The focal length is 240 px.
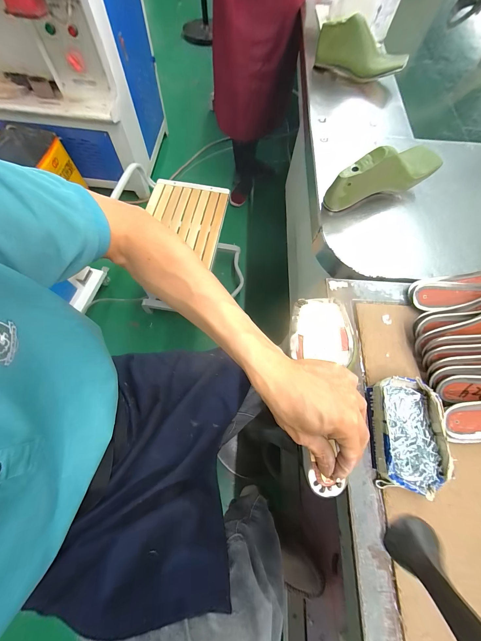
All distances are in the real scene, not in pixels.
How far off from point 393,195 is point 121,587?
0.752 meters

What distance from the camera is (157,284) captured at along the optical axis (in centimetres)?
25.6

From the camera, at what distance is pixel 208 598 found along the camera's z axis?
26.2 cm

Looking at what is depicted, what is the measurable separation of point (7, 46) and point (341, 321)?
1700 mm

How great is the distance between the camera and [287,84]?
997mm

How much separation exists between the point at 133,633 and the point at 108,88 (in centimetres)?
157.0

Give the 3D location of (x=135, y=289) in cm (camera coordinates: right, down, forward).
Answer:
(-55.2, -16.5, 128.6)

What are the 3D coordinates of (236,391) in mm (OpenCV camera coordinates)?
(-9, 153, 523)

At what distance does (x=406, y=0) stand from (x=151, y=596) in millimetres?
2422

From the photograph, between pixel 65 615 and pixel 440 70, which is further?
pixel 440 70

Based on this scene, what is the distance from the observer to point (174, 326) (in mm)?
1181

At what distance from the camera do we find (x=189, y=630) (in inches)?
9.47

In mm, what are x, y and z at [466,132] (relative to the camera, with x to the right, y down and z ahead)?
(595, -494, 641)

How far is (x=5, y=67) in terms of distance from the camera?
104.8 cm

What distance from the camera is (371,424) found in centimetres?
32.2

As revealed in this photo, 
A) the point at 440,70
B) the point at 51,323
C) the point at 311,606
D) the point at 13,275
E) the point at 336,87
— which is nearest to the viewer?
the point at 13,275

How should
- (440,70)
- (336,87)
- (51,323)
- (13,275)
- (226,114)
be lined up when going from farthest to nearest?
(226,114)
(440,70)
(336,87)
(51,323)
(13,275)

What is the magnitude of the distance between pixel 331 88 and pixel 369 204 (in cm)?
47.2

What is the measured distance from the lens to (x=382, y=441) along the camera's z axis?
301 millimetres

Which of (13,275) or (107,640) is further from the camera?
(107,640)

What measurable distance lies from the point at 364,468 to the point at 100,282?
1233 millimetres

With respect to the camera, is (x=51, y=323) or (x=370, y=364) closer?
(x=51, y=323)

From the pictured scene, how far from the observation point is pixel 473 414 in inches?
12.07
